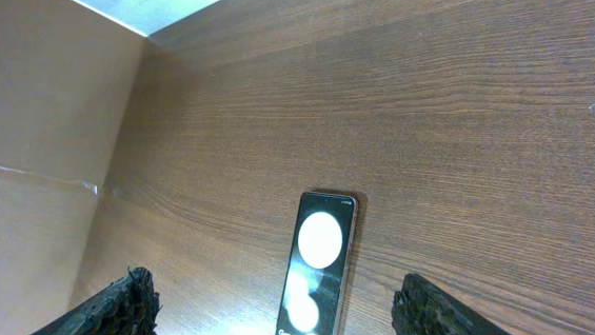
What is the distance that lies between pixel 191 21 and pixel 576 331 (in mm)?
763

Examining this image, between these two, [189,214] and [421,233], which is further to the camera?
[189,214]

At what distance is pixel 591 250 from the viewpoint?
0.734 ft

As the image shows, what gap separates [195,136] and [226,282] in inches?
10.41

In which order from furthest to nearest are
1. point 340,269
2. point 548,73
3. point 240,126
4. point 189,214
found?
point 189,214 > point 240,126 > point 340,269 > point 548,73

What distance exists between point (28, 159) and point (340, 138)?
72.9cm

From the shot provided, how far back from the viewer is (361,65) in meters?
0.382

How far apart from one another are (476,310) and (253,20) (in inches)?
19.68

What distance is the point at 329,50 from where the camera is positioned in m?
0.421

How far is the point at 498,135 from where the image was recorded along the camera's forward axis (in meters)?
0.274

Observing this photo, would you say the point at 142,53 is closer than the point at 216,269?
No

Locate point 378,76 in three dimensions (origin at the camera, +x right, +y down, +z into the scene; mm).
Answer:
(85, -96, 363)

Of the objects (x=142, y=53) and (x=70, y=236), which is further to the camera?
(x=142, y=53)

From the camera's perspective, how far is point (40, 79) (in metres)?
0.728

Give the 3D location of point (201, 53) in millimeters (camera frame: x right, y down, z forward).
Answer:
(-185, -221, 648)

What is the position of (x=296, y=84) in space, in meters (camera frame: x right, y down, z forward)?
(-0.002, -0.108, 0.444)

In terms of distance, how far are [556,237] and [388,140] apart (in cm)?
15.0

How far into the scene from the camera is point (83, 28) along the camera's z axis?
0.780m

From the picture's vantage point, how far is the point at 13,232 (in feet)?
2.328

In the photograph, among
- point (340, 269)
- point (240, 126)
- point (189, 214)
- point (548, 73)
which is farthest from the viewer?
point (189, 214)

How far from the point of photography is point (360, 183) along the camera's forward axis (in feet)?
1.132

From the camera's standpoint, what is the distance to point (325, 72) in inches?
16.33

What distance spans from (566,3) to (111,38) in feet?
2.933
